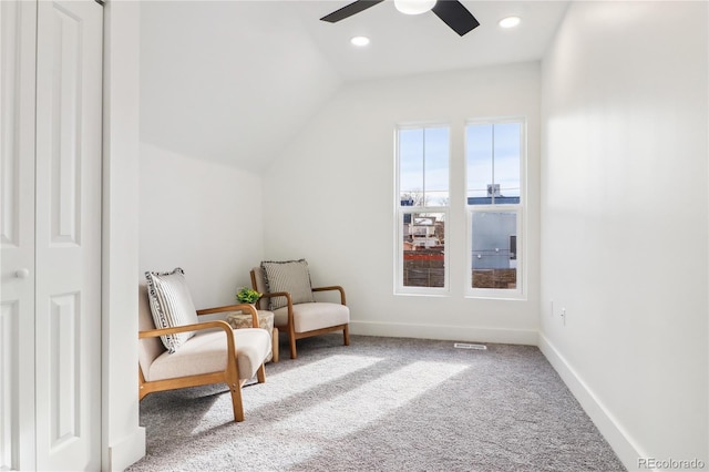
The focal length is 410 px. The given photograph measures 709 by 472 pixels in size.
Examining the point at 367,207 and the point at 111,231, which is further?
the point at 367,207

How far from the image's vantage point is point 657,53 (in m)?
1.66

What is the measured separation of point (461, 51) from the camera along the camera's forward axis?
3.80 metres

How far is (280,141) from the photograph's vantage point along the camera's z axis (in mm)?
4543

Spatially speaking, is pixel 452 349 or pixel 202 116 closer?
pixel 202 116

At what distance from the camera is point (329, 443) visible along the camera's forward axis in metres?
2.13

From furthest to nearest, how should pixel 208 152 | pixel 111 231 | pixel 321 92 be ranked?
pixel 321 92 → pixel 208 152 → pixel 111 231

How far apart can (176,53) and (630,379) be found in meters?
3.16

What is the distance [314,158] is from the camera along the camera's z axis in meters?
4.64

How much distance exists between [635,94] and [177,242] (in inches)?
126

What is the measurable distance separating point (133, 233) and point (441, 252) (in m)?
3.15

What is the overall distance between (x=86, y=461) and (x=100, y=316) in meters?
0.63

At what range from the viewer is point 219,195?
3.97 m

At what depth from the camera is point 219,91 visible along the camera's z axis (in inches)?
127

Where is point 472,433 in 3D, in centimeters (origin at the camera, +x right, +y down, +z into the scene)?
(65, 109, 225)

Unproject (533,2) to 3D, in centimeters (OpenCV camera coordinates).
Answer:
(132, -172, 301)

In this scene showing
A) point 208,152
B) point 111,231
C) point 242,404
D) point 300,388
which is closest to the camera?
point 111,231

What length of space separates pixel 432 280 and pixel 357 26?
2.59 metres

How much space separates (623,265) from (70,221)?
99.5 inches

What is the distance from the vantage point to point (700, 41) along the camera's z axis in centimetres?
137

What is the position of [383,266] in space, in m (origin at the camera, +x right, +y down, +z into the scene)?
(0.32, 0.33, 4.44)

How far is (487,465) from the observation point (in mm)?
1927
